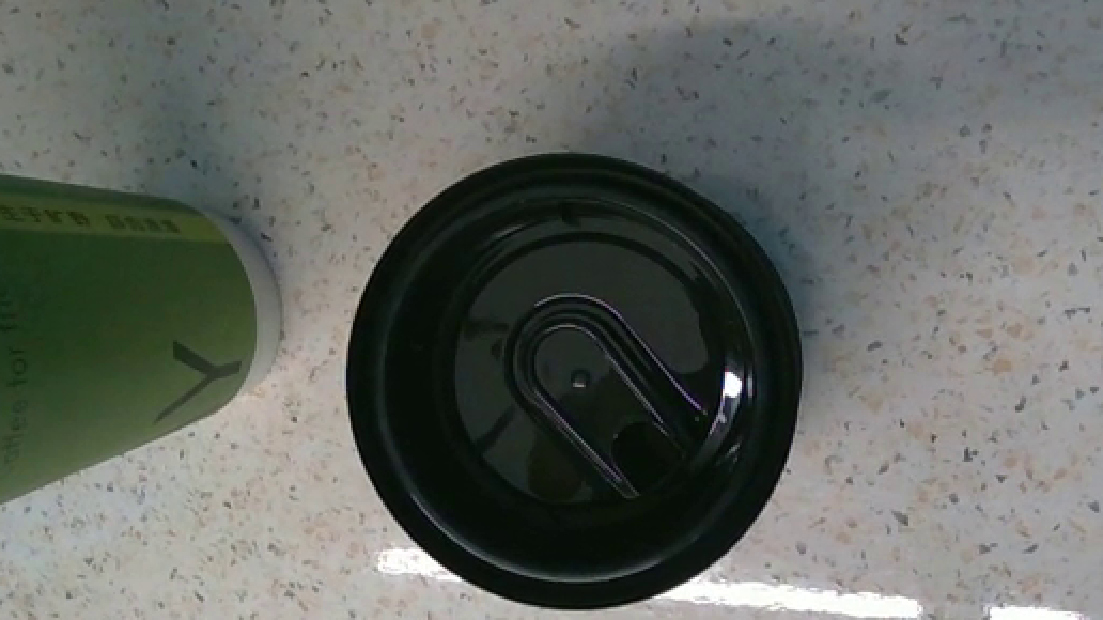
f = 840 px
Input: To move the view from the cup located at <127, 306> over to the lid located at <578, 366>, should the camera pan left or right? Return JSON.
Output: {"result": "right"}
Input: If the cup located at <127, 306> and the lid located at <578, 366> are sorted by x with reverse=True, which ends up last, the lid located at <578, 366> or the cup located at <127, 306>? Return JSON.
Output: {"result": "the cup"}
